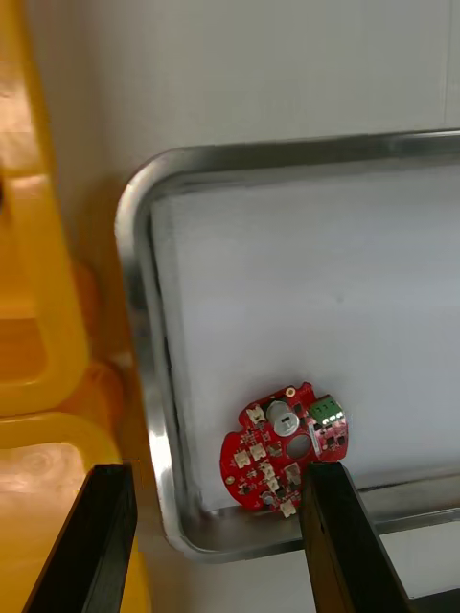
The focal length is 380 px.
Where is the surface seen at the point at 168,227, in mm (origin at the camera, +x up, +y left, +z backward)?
(37, 28, -200)

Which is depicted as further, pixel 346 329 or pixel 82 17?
pixel 346 329

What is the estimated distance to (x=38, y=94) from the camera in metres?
0.13

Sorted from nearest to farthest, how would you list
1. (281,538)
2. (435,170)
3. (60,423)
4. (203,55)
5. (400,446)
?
1. (60,423)
2. (203,55)
3. (435,170)
4. (281,538)
5. (400,446)

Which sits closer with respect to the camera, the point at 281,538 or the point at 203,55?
the point at 203,55

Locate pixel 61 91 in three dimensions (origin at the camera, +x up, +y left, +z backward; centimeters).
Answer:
(9.8, 7.6, -17.8)

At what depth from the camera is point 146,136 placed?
0.618ft

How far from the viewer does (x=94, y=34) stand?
0.567ft

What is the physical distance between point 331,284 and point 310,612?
28.9 centimetres

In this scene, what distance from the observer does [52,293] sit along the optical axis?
140mm

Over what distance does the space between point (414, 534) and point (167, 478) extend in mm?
228

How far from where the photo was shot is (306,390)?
238mm

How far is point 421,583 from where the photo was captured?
0.33 meters

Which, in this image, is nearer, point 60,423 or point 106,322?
point 60,423

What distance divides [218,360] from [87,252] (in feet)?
0.32

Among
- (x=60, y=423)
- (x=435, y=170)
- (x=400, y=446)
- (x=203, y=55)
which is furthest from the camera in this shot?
(x=400, y=446)

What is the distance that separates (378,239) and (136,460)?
8.01 inches

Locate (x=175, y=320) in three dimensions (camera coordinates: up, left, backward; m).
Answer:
(-0.013, 0.026, -0.216)

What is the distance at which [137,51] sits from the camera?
177mm

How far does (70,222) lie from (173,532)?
0.20 meters

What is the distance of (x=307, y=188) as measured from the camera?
0.20 metres

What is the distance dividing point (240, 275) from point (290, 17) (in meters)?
0.13

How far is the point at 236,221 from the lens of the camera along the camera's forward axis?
20.5cm
